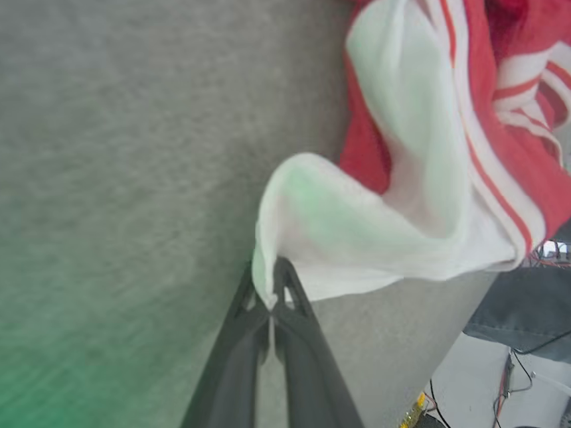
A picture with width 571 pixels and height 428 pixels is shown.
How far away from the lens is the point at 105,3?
0.224ft

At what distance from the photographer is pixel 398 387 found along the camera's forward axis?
0.187 meters

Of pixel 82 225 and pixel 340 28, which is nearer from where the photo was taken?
pixel 82 225

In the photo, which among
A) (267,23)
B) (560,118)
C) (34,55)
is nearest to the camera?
(34,55)

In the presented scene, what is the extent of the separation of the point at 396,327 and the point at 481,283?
113 millimetres

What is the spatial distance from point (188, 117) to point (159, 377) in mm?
68

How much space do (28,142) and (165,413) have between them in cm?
7.6

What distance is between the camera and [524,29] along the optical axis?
11.4 centimetres

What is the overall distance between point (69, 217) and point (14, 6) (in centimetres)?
4.2

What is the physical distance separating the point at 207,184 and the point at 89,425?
2.58 inches

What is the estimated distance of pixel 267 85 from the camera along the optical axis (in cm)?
9.5

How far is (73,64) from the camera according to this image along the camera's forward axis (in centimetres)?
6.6

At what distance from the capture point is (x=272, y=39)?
9.5 cm

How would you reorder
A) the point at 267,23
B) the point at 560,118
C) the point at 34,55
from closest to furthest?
the point at 34,55
the point at 267,23
the point at 560,118

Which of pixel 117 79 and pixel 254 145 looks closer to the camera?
pixel 117 79

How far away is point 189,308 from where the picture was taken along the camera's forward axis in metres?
0.089

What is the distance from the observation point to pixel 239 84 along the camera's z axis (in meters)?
0.090

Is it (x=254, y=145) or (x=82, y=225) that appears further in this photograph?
(x=254, y=145)

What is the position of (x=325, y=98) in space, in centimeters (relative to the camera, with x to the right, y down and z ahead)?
(1.3, -3.8, 10.9)

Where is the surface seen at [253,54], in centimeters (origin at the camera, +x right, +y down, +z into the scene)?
(-0.9, -4.4, 9.1)

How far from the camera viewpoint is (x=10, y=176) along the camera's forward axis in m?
0.061

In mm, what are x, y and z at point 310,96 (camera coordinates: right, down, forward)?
(8, -38, 106)

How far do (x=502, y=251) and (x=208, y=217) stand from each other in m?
0.110
